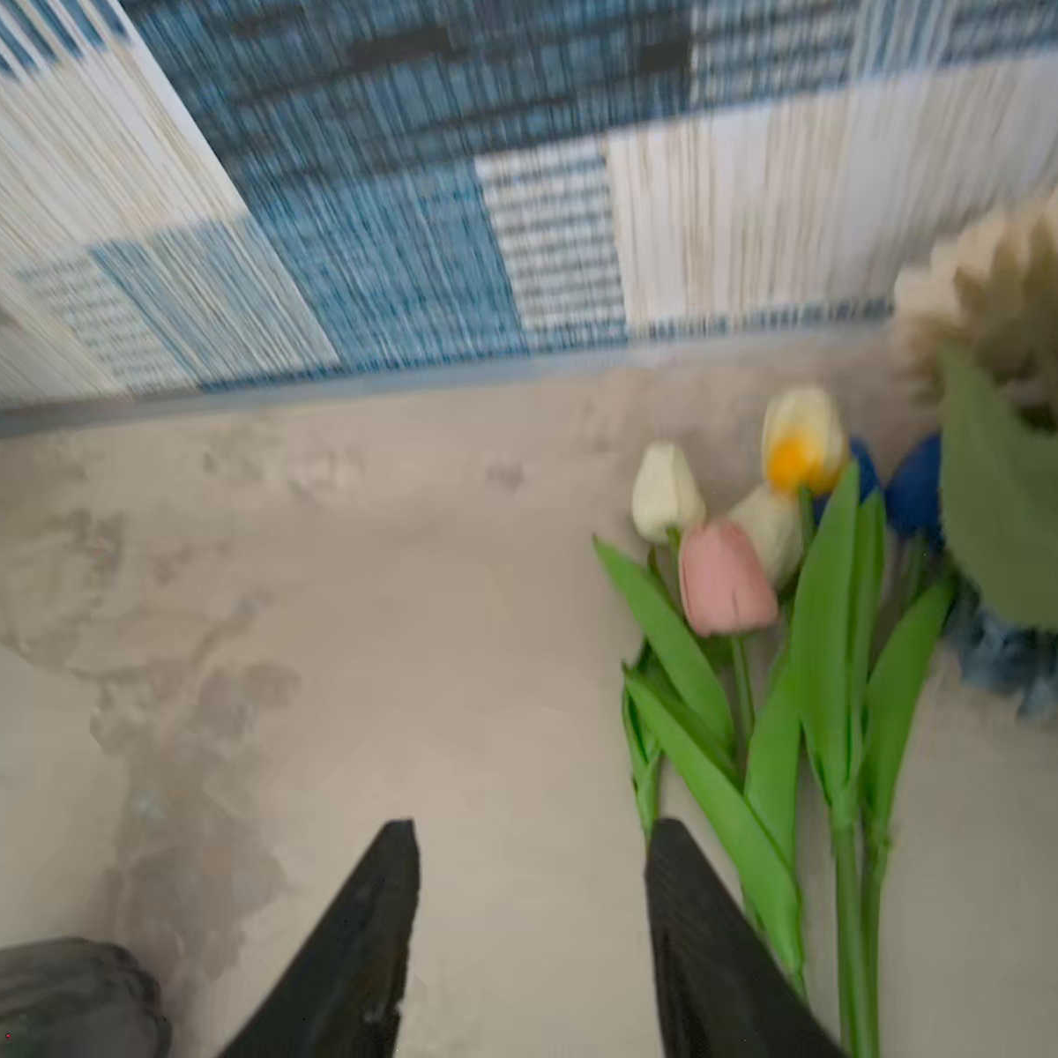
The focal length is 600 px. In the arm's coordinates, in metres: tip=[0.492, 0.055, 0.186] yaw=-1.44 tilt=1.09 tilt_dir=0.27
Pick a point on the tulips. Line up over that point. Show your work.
Tulips: at (729, 578)
Going straight down, the gripper lands at: (633, 918)
Gap right in the image ≈ 0.053 m
Gap up in the image ≈ 0.102 m
Image right, in the arm's axes = (cos(yaw), sin(yaw)) = (cos(-1.44), sin(-1.44)) = (0.130, -0.991)
Image up, in the arm's axes = (-sin(yaw), cos(yaw)) = (0.991, 0.130)
Move = gap right × image right + gap up × image up = 0.053 × (0.130, -0.991) + 0.102 × (0.991, 0.130) = (0.108, -0.039) m
New position = tip + move = (0.492, 0.055) + (0.108, -0.039) = (0.600, 0.016) m
Length of the move = √(0.108² + (-0.039)²) = 0.115 m
Lined up already (within 0.02 m)? 0.115 ≥ 0.02, so no
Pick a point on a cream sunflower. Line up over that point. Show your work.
Cream sunflower: at (1042, 265)
Going straight down, the gripper lands at: (633, 918)
Gap right in the image ≈ 0.171 m
Gap up in the image ≈ 0.175 m
Image right, in the arm's axes = (cos(yaw), sin(yaw)) = (cos(-1.44), sin(-1.44)) = (0.130, -0.991)
Image up, in the arm's axes = (-sin(yaw), cos(yaw)) = (0.991, 0.130)
Move = gap right × image right + gap up × image up = 0.171 × (0.130, -0.991) + 0.175 × (0.991, 0.130) = (0.196, -0.147) m
New position = tip + move = (0.492, 0.055) + (0.196, -0.147) = (0.688, -0.092) m
Length of the move = √(0.196² + (-0.147)²) = 0.245 m
Lined up already (within 0.02 m)? 0.245 ≥ 0.02, so no
